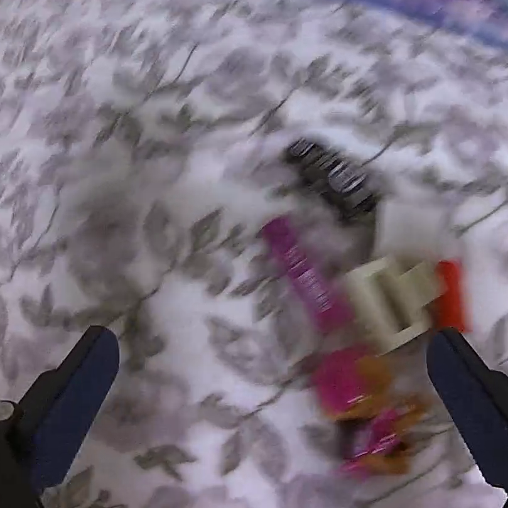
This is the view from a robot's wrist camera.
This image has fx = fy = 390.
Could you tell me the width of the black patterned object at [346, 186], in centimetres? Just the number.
2.9
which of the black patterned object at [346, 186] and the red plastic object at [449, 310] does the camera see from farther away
black patterned object
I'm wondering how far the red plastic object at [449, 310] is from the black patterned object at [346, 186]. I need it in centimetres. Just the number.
10.1
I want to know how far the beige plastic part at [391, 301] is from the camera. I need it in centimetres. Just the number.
21.2
